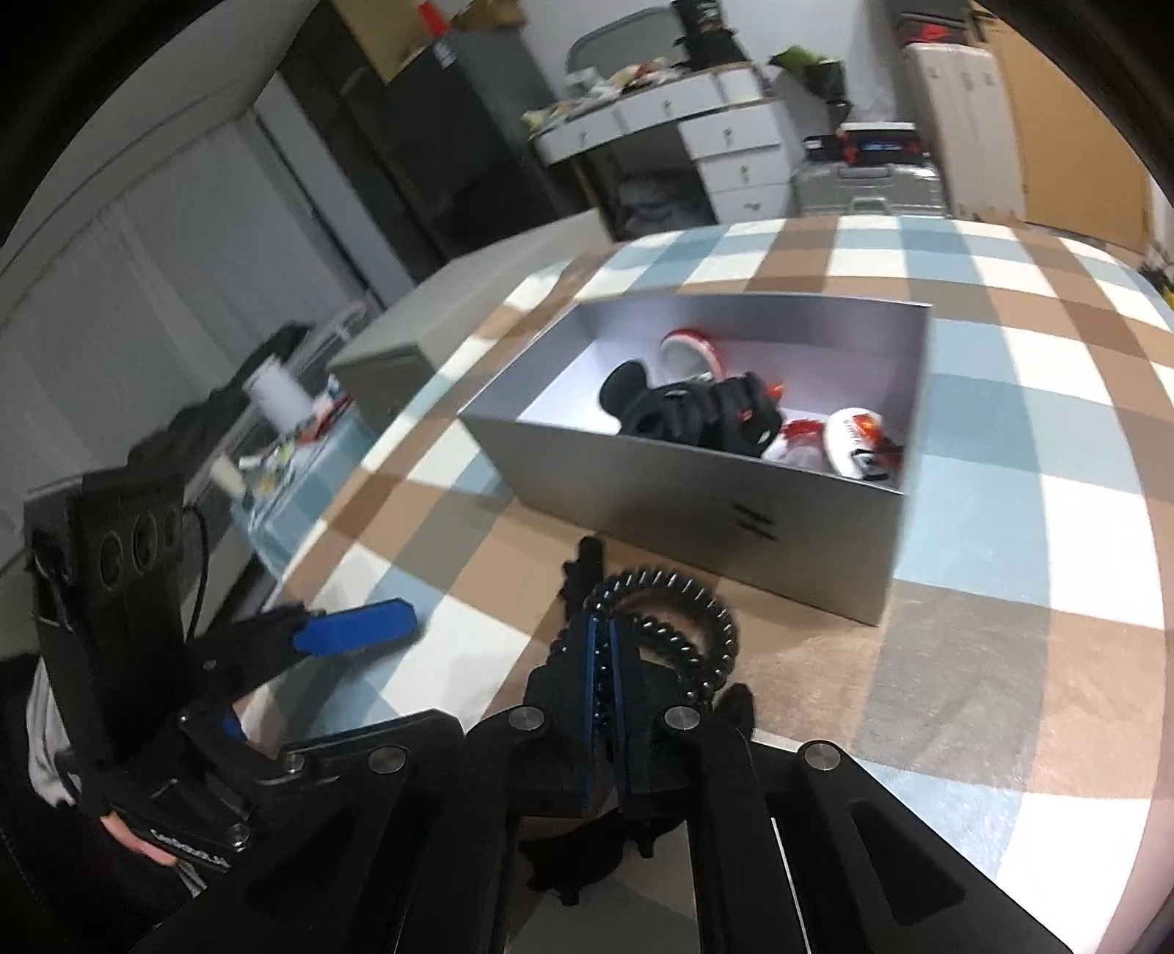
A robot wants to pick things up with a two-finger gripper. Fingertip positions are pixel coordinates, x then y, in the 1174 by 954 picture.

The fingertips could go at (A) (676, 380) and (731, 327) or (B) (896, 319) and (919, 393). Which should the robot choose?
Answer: A

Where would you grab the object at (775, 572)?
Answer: [[879, 456], [949, 469]]

